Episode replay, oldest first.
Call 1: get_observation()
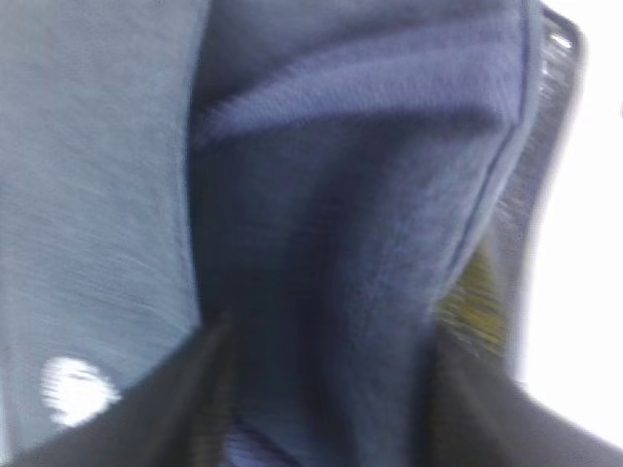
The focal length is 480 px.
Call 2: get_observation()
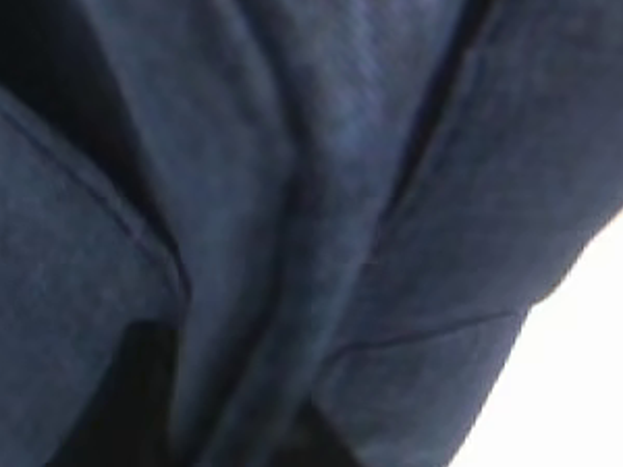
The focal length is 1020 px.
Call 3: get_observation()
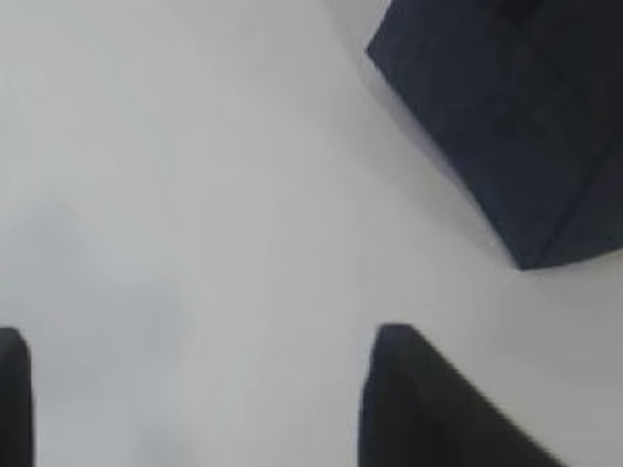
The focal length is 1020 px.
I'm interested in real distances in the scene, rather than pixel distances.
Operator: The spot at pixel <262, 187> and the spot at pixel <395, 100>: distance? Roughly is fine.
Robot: 3 inches
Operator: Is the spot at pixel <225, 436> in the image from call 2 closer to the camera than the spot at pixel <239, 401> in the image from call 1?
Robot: yes
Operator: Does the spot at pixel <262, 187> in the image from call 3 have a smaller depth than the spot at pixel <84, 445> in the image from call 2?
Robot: no
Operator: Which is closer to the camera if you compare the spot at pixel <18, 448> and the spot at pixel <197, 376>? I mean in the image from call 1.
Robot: the spot at pixel <197, 376>
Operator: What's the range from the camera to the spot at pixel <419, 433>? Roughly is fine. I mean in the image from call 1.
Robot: 4 inches
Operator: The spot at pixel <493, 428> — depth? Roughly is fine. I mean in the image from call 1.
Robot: 3 inches
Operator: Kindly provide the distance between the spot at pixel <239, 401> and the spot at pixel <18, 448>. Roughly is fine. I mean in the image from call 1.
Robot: 3 inches
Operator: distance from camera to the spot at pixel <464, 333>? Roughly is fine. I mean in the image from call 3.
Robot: 15 inches
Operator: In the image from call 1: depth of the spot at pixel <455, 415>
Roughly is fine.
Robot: 3 inches
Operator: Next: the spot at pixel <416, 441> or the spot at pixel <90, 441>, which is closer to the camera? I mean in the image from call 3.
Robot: the spot at pixel <416, 441>
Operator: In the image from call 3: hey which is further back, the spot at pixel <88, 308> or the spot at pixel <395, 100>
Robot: the spot at pixel <395, 100>
